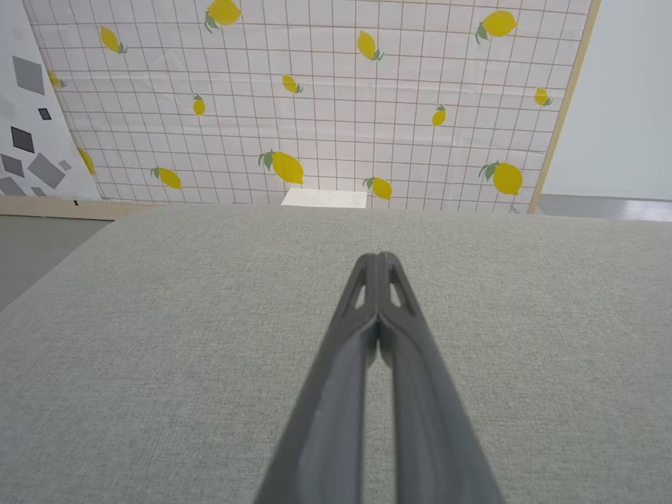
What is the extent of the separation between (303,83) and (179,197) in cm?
49.4

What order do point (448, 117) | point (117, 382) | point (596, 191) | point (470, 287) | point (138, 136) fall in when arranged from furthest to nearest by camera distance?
1. point (596, 191)
2. point (138, 136)
3. point (448, 117)
4. point (470, 287)
5. point (117, 382)

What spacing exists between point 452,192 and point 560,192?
44.0 centimetres

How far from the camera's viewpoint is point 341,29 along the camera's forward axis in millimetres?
713

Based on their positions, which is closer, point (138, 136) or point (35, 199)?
point (138, 136)

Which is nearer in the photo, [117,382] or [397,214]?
[117,382]

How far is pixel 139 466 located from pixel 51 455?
0.055 m

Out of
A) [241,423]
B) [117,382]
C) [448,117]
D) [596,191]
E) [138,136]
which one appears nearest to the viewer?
[241,423]

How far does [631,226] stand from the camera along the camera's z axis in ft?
1.263

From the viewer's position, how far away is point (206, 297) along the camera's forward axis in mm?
296

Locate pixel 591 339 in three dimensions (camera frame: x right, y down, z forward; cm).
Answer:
(18.8, 6.5, 23.6)

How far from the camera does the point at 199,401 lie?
22.2 centimetres

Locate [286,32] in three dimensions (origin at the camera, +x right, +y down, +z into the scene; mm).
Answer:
(-107, -477, 728)

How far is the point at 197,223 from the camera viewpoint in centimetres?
41.0

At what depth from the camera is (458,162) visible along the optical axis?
0.852 m

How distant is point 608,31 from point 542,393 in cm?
104.5

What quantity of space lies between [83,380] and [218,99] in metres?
0.759

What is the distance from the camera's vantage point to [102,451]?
0.663ft

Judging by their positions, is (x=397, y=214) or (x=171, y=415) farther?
(x=397, y=214)

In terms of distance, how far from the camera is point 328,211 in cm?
42.1

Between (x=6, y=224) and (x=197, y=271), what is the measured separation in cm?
121.2

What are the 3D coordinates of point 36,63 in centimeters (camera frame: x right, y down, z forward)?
(-72.4, -45.5, 82.9)

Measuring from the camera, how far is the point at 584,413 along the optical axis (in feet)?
0.641
